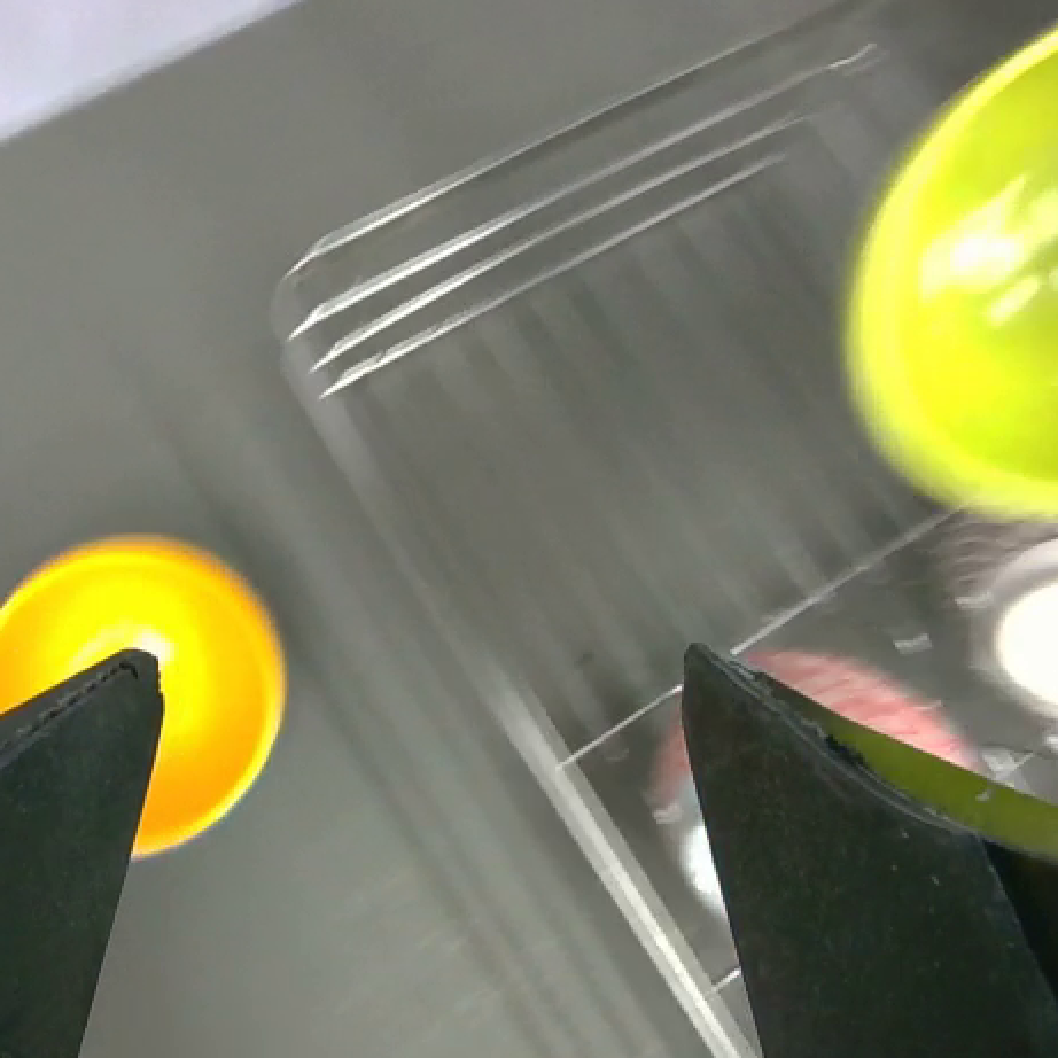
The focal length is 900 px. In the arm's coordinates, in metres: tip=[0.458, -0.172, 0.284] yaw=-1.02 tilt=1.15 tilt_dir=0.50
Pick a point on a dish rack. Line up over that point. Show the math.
Dish rack: at (565, 368)
Spot straight below the gripper: (364, 755)
Gap right in the image ~ 0.096 m
Gap up in the image ~ 0.184 m
Image right, in the arm's axes = (cos(yaw), sin(yaw)) = (cos(-1.02), sin(-1.02)) = (0.523, -0.852)
Image up, in the arm's axes = (-sin(yaw), cos(yaw)) = (0.852, 0.523)
Move = gap right * image right + gap up * image up = 0.096 * (0.523, -0.852) + 0.184 * (0.852, 0.523) = (0.207, 0.014) m
Goal = tip + move = (0.458, -0.172) + (0.207, 0.014) = (0.665, -0.158) m
Distance to move = sqrt(0.207**2 + 0.014**2) = 0.207 m
Already lined up (within 0.02 m)? 0.207 >= 0.02, so no
